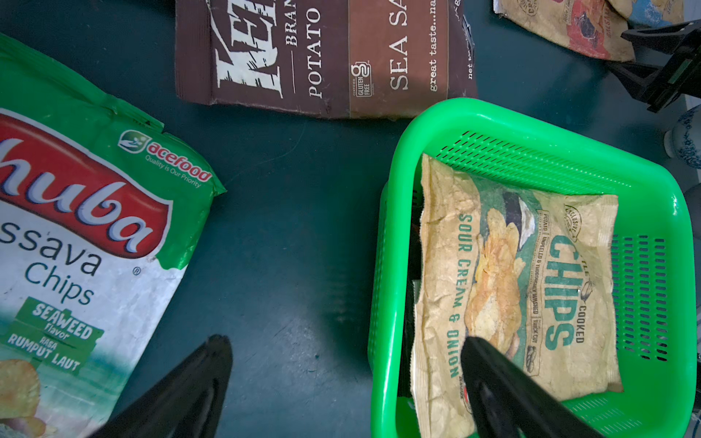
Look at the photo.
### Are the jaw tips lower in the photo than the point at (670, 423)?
No.

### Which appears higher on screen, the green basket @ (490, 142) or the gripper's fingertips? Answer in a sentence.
In the camera image, the green basket @ (490, 142) appears higher than the gripper's fingertips.

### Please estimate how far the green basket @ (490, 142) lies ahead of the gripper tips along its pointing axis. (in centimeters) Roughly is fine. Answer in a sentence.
Along the tool axis, the green basket @ (490, 142) sits beyond the tool tip by 15 centimeters.

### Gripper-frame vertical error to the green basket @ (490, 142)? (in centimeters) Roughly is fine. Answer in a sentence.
The up/down offset of the green basket @ (490, 142) from the tool axis, in the tool frame, is 4 centimeters up.

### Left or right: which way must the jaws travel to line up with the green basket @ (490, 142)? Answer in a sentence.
With respect to the fingers, the green basket @ (490, 142) is located on the right.

